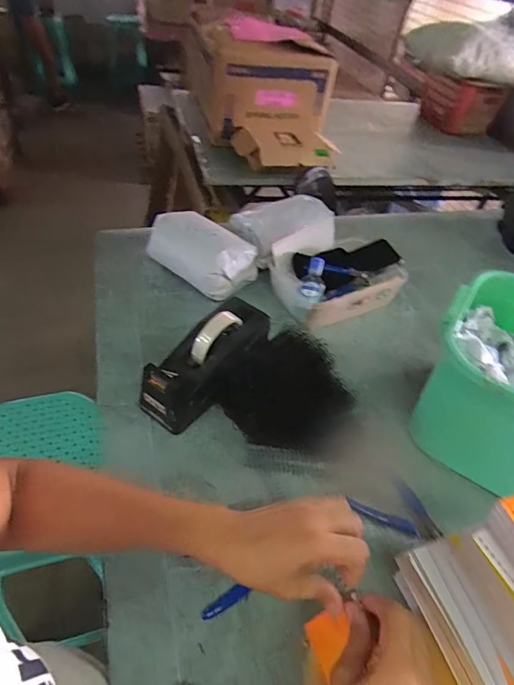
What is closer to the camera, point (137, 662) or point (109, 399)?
point (137, 662)

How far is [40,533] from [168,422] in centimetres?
24.1

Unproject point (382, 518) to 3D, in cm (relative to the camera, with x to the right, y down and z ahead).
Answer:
(15.4, 21.7, 52.0)

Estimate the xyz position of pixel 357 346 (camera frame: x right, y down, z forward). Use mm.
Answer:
(174, 7, 727)

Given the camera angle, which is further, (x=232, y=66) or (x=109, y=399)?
(x=232, y=66)

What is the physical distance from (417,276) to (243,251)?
0.401 m

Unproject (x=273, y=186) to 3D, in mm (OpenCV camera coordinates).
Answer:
(60, -574, 1555)

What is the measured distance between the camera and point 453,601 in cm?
36.8

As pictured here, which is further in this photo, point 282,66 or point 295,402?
point 282,66

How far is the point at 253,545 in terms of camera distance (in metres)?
0.315

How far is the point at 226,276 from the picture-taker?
745mm

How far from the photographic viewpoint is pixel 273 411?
0.592 meters

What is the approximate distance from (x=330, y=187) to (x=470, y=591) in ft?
5.009

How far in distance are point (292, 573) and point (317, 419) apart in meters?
0.301

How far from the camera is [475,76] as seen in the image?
1.913 meters

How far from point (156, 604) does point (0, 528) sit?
0.191 meters

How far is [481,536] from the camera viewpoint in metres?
0.321

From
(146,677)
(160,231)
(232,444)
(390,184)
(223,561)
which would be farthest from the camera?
(390,184)

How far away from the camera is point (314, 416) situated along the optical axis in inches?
23.57

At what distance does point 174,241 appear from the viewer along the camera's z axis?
81.7 centimetres

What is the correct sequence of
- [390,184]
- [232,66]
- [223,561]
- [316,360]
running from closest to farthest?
[223,561]
[316,360]
[232,66]
[390,184]

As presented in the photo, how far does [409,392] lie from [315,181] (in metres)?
1.142

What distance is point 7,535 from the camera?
341 millimetres
